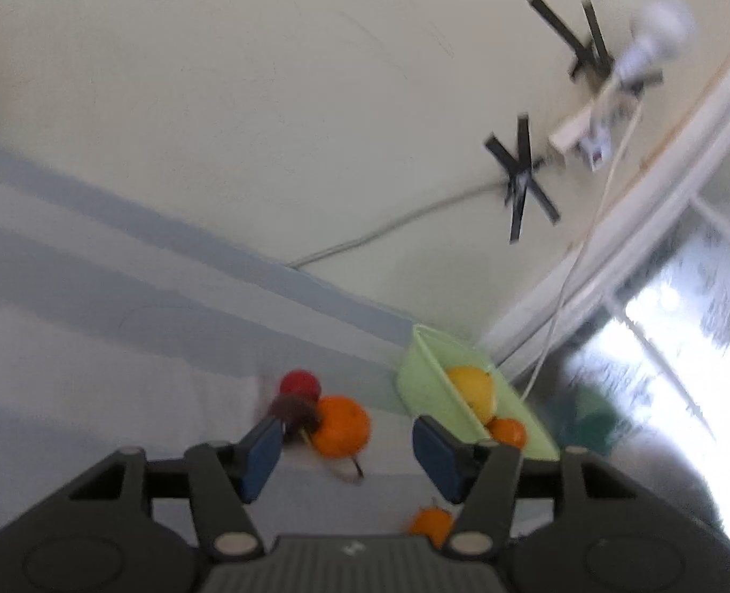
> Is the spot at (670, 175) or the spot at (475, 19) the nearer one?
spot at (475, 19)
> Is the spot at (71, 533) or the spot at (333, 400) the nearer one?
spot at (71, 533)
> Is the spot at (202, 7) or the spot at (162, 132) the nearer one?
spot at (202, 7)
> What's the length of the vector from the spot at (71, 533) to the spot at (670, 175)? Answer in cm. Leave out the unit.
84.1
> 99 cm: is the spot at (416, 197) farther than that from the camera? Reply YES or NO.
NO
